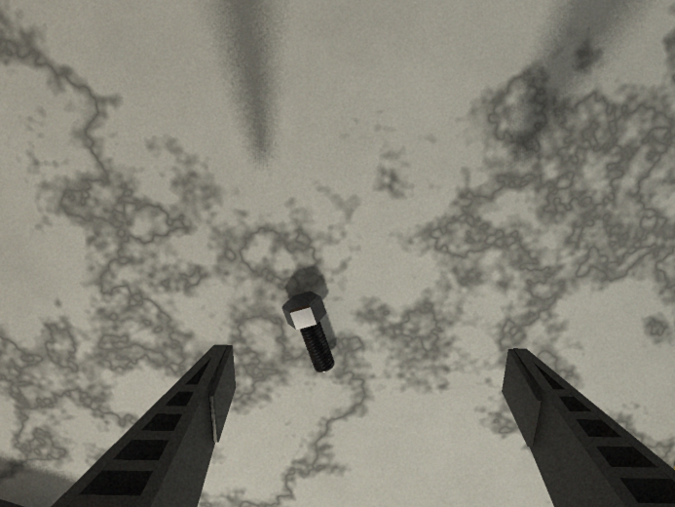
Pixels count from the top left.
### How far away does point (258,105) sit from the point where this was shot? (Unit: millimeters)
199 mm

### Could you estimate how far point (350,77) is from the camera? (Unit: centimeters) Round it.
20 cm

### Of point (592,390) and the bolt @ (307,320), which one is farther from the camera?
Point (592,390)

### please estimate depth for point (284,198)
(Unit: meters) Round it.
0.21 m

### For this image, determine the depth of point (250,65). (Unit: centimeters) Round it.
19 cm

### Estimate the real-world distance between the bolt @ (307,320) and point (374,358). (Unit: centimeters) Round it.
4 cm

